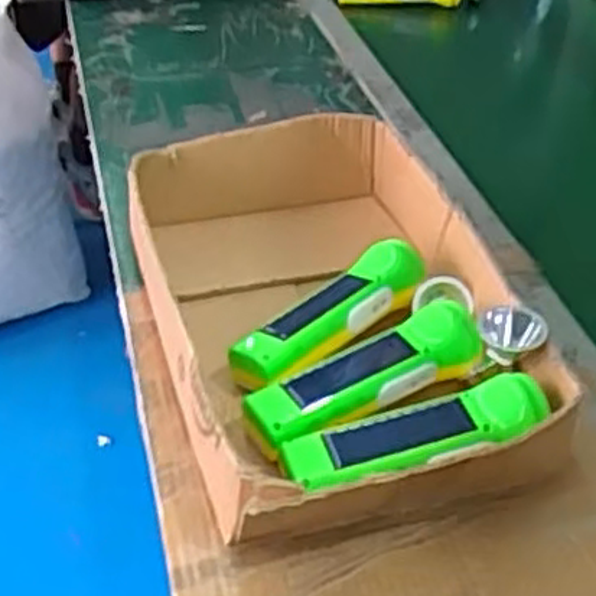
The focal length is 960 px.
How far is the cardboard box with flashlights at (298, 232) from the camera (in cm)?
69.1
